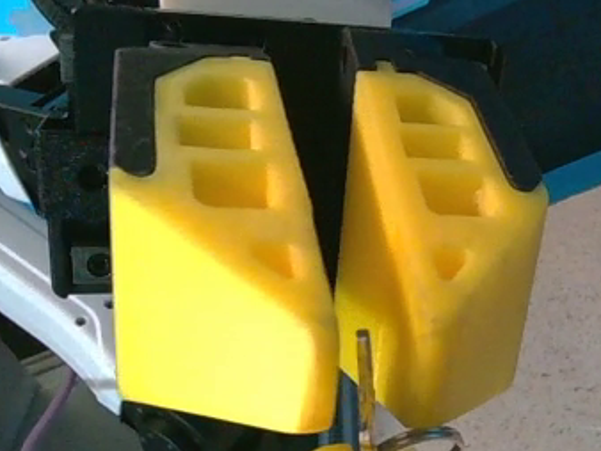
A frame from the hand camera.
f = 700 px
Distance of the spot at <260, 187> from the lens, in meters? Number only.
0.096
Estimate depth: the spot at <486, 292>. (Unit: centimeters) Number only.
8.7
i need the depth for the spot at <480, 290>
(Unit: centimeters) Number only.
8.5
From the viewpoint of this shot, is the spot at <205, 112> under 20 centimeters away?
Yes.
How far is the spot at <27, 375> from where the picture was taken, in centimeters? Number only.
74.7
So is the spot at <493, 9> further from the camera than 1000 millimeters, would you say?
No.
